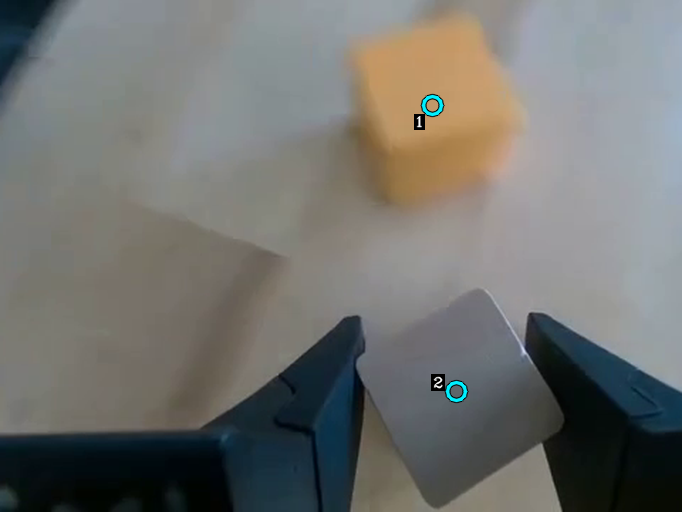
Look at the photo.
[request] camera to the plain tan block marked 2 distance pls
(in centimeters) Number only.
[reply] 8.3
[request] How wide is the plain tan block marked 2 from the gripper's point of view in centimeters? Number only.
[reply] 2.9
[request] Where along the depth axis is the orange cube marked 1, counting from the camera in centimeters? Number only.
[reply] 10.0
